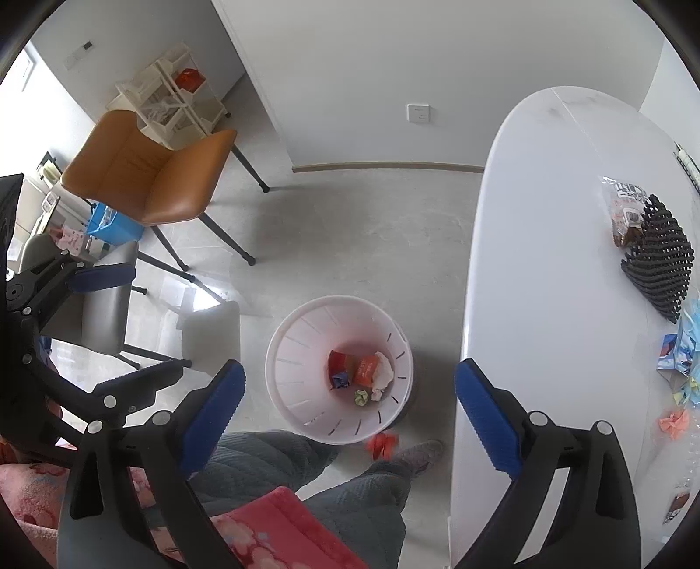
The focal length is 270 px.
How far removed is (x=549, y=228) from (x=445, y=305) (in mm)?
756

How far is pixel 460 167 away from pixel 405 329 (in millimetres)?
811

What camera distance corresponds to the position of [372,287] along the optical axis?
101.6cm

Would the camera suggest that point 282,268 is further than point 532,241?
Yes

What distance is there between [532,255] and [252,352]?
1.021 m

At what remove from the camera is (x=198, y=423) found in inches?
2.57

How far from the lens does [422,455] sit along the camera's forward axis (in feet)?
2.410

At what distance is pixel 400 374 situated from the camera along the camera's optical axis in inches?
18.86

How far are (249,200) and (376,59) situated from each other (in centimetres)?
92.5

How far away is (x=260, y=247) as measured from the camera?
1.176m

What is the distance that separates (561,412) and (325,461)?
714 millimetres

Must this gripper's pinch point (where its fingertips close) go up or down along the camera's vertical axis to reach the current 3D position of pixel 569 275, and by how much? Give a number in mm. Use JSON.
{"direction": "up", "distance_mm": 48}

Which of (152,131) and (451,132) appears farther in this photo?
(152,131)

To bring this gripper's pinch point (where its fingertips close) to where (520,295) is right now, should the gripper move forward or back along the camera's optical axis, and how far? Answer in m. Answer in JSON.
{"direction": "forward", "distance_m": 0.069}

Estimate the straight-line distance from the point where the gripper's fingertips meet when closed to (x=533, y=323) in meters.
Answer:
0.166

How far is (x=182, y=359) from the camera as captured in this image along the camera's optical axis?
41.85 inches

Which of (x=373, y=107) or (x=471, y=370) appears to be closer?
(x=471, y=370)

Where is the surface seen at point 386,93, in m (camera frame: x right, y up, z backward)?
(0.146, 0.732, -0.824)

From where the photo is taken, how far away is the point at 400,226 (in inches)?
42.79

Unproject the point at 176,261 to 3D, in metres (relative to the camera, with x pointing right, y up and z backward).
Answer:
(-0.851, 0.129, -1.149)

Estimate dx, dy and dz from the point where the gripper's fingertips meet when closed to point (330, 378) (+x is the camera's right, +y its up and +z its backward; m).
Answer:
(-0.042, -0.177, -0.479)

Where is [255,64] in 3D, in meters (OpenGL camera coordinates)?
(-0.346, 0.836, -0.710)

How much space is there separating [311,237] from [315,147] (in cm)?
44.2

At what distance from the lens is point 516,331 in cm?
18.9

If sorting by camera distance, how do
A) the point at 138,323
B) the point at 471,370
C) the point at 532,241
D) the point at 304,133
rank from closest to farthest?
the point at 471,370 < the point at 532,241 < the point at 304,133 < the point at 138,323

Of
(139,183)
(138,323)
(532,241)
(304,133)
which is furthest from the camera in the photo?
(138,323)

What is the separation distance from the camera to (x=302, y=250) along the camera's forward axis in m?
1.128
